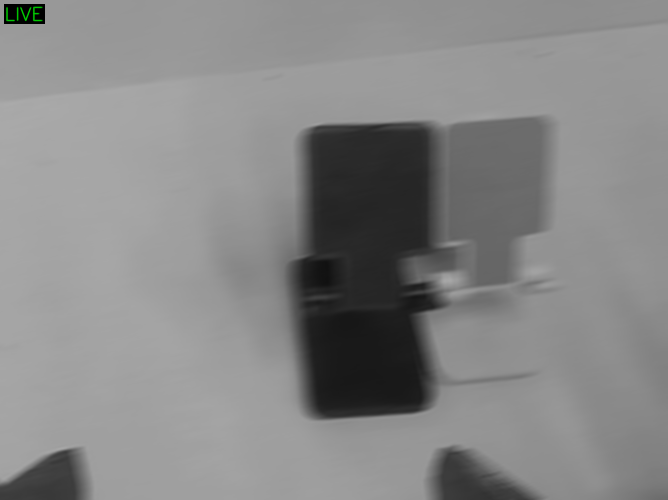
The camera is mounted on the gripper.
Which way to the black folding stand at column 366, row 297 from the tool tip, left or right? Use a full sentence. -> To line up with the black folding stand at column 366, row 297, the gripper must shift right.
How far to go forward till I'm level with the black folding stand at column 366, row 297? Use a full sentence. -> Along the tool axis, the black folding stand at column 366, row 297 sits beyond the tool tip by 0.20 meters.
